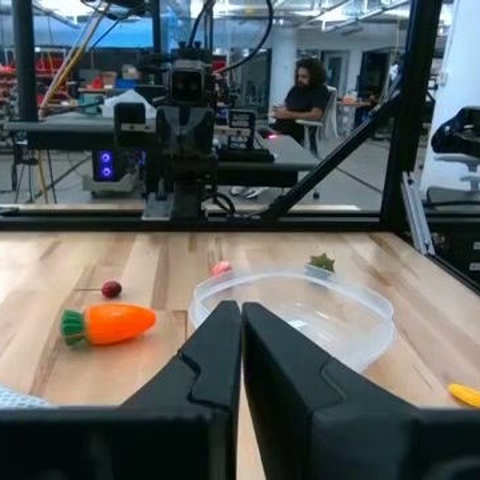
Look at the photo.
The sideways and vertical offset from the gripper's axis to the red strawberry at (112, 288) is 12.2 centimetres to the left and 18.1 centimetres down.
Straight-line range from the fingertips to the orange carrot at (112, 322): 34.0 centimetres.
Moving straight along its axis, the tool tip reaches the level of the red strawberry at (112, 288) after 38.9 centimetres.
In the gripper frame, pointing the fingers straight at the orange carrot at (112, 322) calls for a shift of 9.9 centimetres to the left and 16.5 centimetres down.
